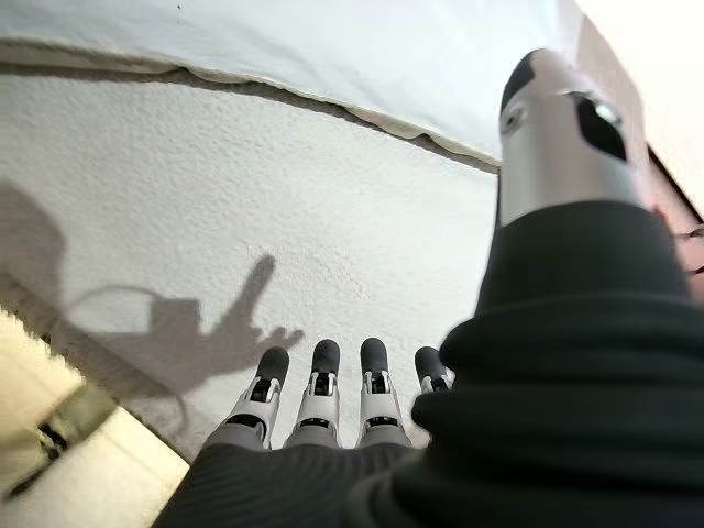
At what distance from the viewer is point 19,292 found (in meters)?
0.269

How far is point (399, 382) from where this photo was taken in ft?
0.957

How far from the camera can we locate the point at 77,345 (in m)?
0.275

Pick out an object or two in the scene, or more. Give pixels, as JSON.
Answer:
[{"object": "textured grey-white bedspread", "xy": [275, 220]}]

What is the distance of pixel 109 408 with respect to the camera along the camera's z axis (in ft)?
1.537

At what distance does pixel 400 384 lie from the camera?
0.292 metres
